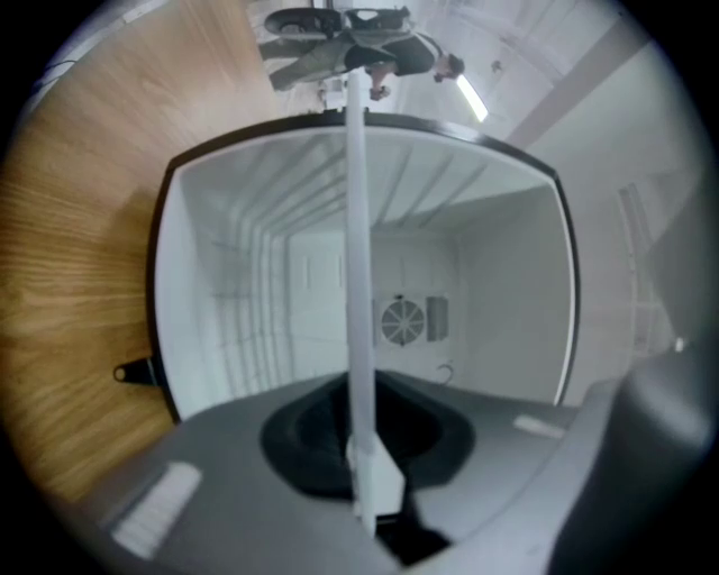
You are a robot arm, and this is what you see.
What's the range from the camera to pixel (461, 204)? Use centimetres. Roughly 19.8 cm from the viewpoint.
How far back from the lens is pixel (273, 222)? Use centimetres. The camera is 23.5 cm from pixel (273, 222).
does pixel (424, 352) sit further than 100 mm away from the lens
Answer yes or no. yes
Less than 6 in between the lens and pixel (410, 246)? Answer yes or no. no
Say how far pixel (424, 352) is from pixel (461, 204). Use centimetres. Approximately 25.9 cm.
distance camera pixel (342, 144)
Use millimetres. The depth is 112 mm.
